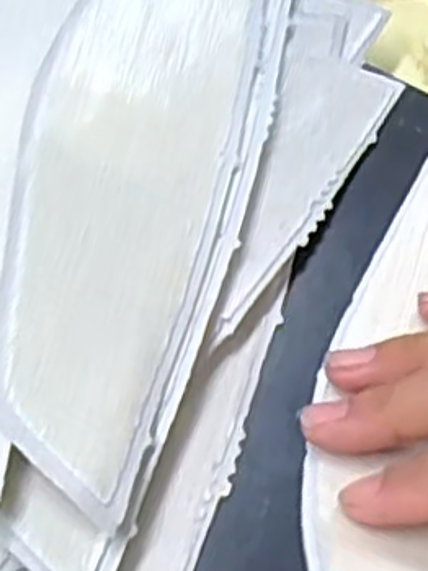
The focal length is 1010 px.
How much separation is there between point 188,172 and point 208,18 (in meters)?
0.054

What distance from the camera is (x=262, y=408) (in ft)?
0.927

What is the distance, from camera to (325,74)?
0.311 metres

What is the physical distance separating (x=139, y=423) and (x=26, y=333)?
0.036m

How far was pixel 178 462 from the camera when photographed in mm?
270

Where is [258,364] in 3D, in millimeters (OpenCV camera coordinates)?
(13, 22, 286)

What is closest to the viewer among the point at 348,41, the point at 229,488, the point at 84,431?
the point at 84,431

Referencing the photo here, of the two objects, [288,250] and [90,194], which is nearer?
[90,194]

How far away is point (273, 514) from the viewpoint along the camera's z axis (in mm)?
273

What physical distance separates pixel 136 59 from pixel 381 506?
0.457 ft

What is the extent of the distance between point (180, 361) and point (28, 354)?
0.134ft

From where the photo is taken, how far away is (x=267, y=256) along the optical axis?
28.4 centimetres

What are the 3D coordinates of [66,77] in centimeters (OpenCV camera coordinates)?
(-4.0, -5.7, 27.3)

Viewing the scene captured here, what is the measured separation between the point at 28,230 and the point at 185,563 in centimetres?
9.6

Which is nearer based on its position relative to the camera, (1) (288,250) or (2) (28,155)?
(2) (28,155)

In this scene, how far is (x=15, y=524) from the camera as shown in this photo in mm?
247

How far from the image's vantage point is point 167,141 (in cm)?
27.5

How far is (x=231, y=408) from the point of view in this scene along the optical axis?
0.279 meters

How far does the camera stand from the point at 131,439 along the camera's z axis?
25.2cm

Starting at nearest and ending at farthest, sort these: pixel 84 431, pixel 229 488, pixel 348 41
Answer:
pixel 84 431 → pixel 229 488 → pixel 348 41

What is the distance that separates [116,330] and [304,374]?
0.202 ft

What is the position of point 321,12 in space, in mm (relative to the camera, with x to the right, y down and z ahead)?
(34, -88, 322)

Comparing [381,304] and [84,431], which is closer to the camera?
[84,431]
